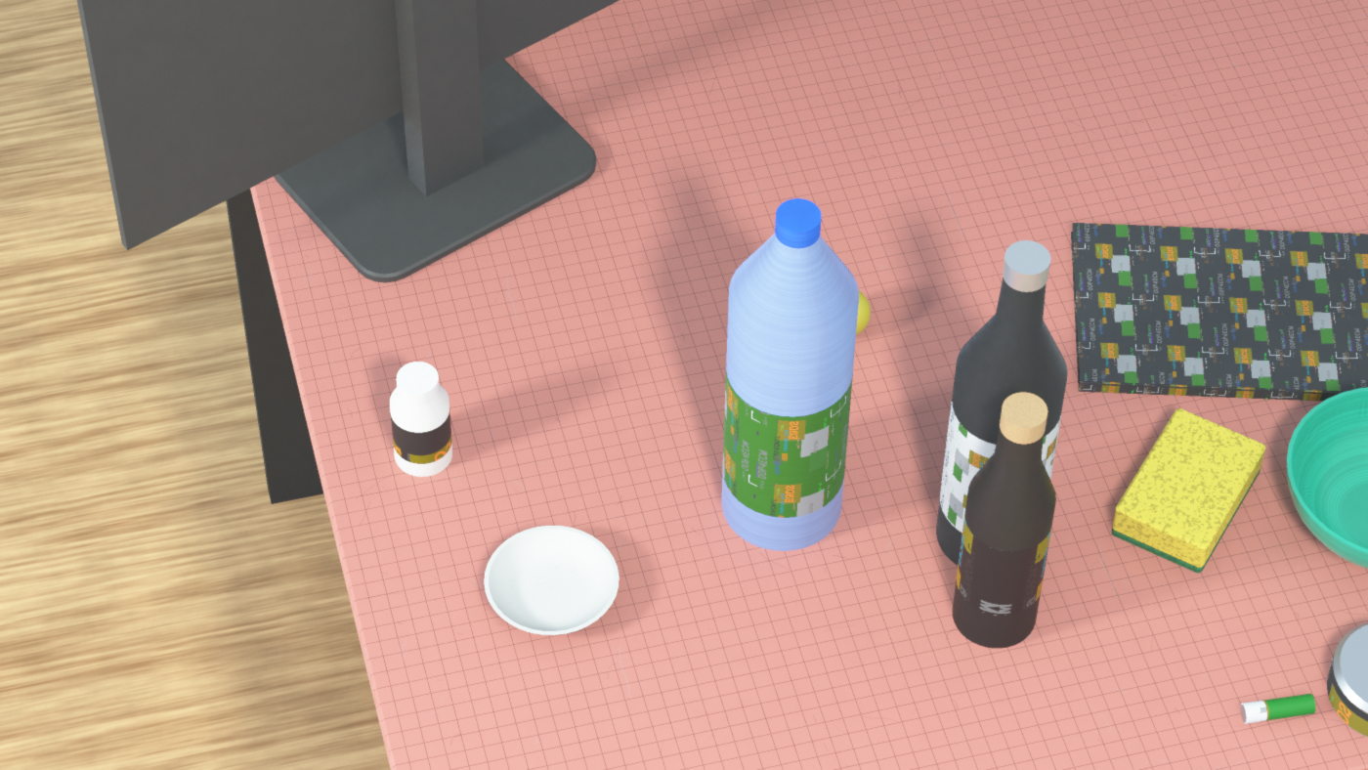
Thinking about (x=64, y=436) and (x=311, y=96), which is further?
(x=64, y=436)

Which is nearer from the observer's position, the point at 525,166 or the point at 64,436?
the point at 525,166

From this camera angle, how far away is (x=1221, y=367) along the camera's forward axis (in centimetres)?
241.1

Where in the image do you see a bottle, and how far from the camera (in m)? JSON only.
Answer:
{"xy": [789, 385], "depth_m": 2.166}

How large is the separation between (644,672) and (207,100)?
0.523 m

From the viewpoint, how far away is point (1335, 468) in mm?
2352

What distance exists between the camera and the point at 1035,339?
7.002ft

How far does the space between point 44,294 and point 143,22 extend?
1.118m

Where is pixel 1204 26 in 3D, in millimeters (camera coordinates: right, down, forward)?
(432, -297, 2659)

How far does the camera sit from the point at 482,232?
249.4 cm

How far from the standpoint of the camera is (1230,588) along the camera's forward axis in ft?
7.531

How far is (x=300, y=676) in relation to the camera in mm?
3003

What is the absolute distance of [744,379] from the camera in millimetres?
2183

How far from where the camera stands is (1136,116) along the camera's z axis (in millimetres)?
2592

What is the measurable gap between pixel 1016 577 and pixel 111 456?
49.42 inches

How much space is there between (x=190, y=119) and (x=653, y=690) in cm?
53.5

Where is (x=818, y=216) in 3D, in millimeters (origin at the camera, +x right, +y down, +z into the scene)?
(88, -110, 2098)

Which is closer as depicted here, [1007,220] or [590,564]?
[590,564]
